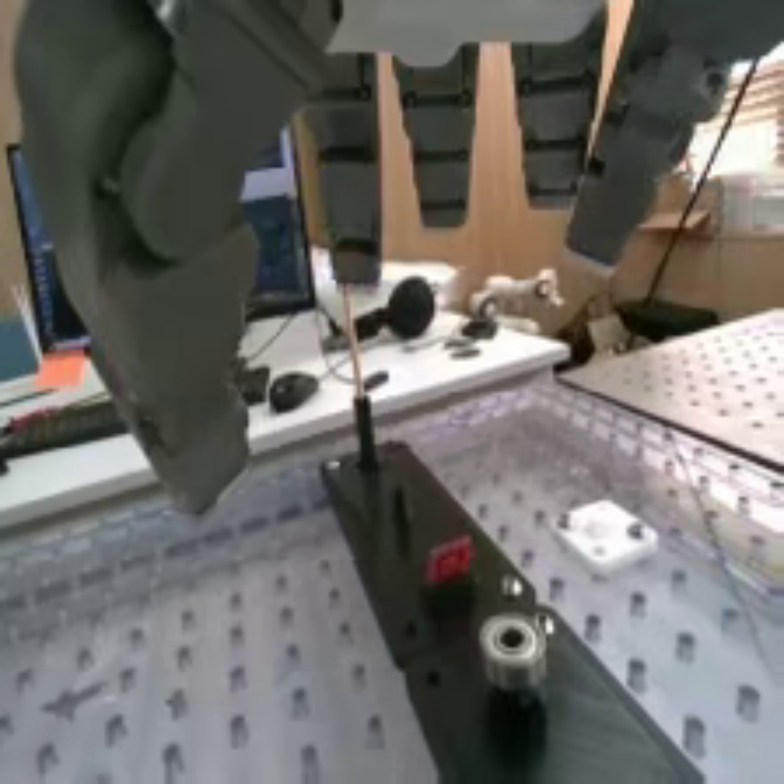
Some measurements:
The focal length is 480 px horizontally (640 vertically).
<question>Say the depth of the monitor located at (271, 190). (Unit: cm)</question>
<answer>It's about 99.5 centimeters away.</answer>
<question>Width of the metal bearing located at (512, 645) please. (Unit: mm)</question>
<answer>Something like 20 millimeters.</answer>
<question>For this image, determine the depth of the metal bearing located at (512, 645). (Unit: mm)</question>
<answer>Estimated at 176 millimeters.</answer>
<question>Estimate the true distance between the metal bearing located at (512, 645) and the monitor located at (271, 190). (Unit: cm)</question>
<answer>approx 95.5 centimeters</answer>
